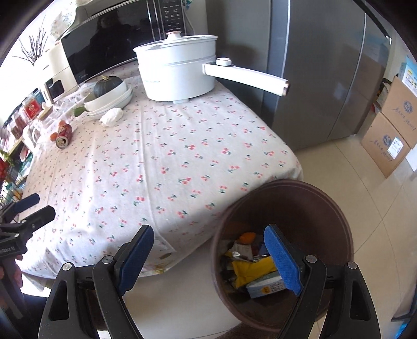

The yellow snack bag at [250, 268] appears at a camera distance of 13.8 inches.
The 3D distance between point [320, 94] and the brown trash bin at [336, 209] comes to 15.9 inches.
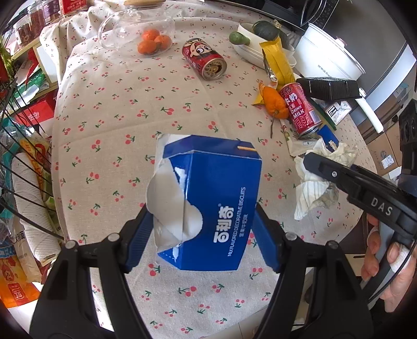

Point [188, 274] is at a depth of 5.2 inches.
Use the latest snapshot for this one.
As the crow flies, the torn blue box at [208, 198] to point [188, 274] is 4.0 inches.
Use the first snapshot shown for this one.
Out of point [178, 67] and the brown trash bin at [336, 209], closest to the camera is the brown trash bin at [336, 209].
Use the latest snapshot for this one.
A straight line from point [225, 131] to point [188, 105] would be 2.6 inches long.
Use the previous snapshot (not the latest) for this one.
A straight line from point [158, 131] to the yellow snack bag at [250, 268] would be 15.3 inches long.
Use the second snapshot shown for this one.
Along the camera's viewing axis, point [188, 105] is 8.6 inches out.
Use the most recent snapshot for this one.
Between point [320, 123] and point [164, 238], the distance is 9.8 inches.
